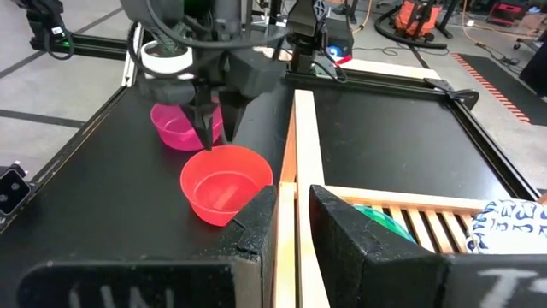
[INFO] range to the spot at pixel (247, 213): 0.08m
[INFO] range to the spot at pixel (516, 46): 4.04m
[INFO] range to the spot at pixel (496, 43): 4.12m
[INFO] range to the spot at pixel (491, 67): 3.43m
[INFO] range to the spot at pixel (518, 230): 0.35m
